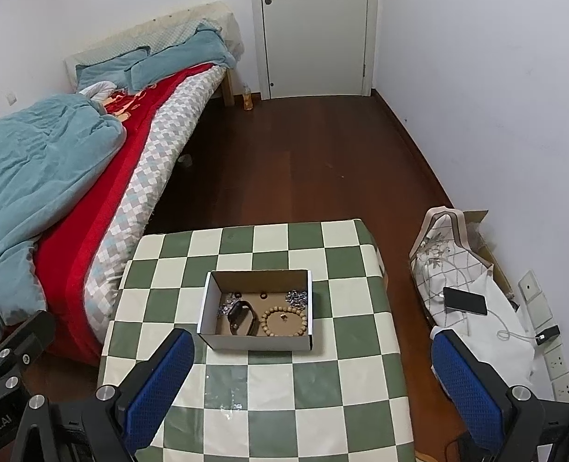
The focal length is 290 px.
**For my depth test, please say which of the green-and-white checked tabletop at [267, 398] and the closed door at [314, 13] is the farther object.**
closed door

**Need depth of the shallow white box at [258, 343] from the camera. Give it in inches. Just the number.**
17.2

**Distance of point [242, 99] relative to the shallow white box at [258, 343] (inches)? Just the number.**
90.3

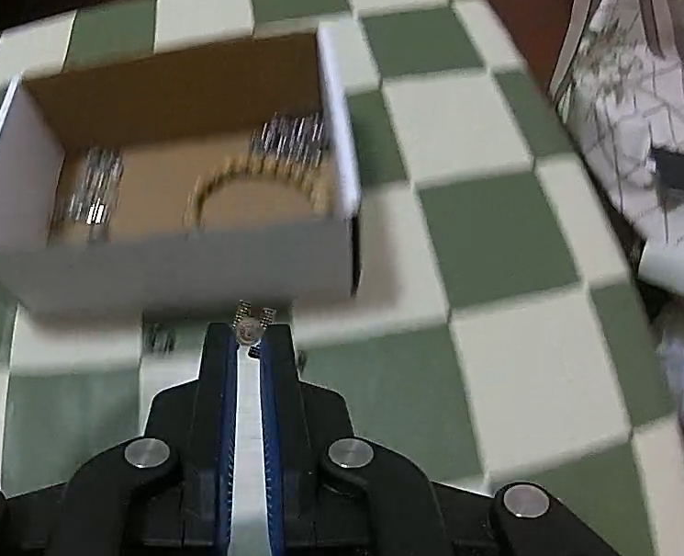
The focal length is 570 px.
**For my depth test, please say which of point [476, 518] and point [557, 169] is the farther object.**
point [557, 169]

**Need depth of point [522, 262] from the camera. Give it in inches. Just the number.**
11.4

**Distance of point [557, 169] relative to point [476, 518] (inches)? Just the number.**
11.3

